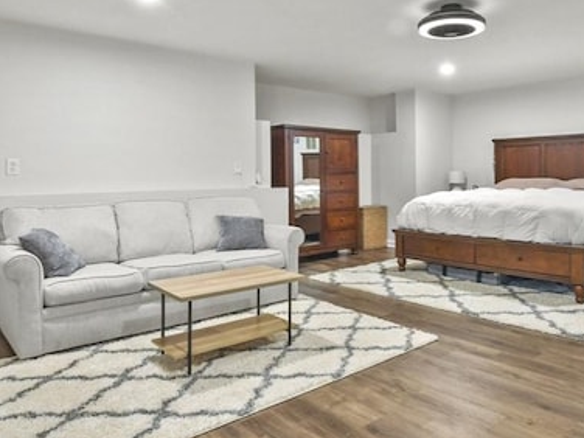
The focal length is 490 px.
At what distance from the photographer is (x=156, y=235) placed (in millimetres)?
4395

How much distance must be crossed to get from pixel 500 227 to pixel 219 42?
3.21 meters

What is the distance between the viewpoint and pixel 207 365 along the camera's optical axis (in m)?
3.10

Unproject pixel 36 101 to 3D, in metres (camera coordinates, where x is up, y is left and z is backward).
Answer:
(0.99, 2.08, -4.39)

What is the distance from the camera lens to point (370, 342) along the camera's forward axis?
10.8ft

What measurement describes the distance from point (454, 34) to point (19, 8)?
10.7 feet

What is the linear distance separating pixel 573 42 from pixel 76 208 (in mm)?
4702

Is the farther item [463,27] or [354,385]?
[463,27]

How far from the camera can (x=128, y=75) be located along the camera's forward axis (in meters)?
4.78

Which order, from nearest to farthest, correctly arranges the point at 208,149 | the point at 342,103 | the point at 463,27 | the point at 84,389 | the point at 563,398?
the point at 563,398
the point at 84,389
the point at 463,27
the point at 208,149
the point at 342,103

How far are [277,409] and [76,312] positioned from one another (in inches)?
65.9

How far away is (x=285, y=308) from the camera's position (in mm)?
4271

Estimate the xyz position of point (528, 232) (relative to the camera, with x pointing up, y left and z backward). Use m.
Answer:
(-0.13, -2.19, -4.28)

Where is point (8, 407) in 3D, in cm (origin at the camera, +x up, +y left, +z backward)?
(-90, 134, -273)

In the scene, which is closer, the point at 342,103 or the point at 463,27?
the point at 463,27

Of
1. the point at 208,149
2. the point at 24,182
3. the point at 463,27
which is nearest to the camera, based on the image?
the point at 463,27

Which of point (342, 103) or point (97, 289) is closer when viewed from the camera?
point (97, 289)

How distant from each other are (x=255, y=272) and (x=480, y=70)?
3957 millimetres

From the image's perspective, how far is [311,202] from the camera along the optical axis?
6.55 meters

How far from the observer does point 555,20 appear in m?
3.68

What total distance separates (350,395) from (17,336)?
2.12 metres

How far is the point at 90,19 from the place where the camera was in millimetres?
4074

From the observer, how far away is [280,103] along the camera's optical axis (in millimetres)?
6968
